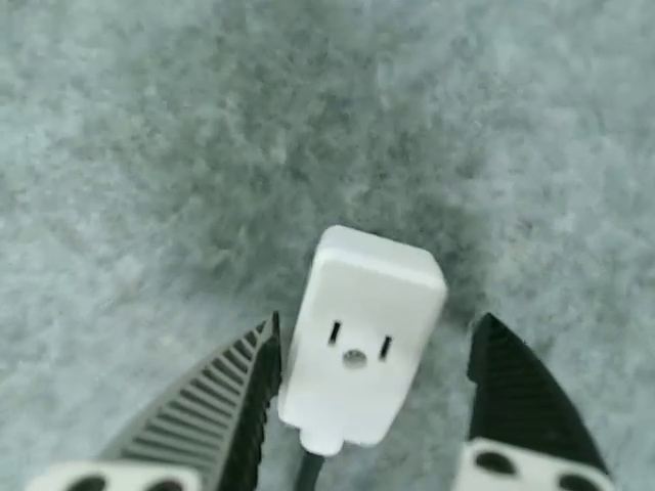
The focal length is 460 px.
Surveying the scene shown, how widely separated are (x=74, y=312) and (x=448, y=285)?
0.106 metres

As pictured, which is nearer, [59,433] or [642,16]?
[642,16]

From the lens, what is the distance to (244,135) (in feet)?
0.395

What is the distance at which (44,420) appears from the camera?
0.141 meters

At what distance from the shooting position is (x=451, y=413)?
0.134 m

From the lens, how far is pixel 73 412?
139 millimetres

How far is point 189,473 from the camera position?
0.072 metres

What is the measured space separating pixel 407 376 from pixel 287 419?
0.110 feet

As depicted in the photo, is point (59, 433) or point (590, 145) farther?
point (59, 433)

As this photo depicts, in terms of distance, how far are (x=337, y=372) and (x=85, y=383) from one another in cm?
7.8

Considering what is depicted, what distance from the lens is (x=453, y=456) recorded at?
0.450 ft

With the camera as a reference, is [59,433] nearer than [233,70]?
No

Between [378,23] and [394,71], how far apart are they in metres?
0.012

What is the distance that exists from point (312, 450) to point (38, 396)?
85mm

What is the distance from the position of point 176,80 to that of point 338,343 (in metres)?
0.078

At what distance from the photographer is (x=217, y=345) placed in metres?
0.133

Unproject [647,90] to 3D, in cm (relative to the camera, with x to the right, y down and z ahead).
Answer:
(8.0, -3.9, 11.4)

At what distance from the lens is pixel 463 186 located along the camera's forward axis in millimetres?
121

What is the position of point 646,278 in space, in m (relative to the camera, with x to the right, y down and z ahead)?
(0.086, 0.009, 0.124)

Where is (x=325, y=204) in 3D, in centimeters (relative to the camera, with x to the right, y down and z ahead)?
(0.0, -1.1, 12.3)

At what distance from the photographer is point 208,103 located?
119mm
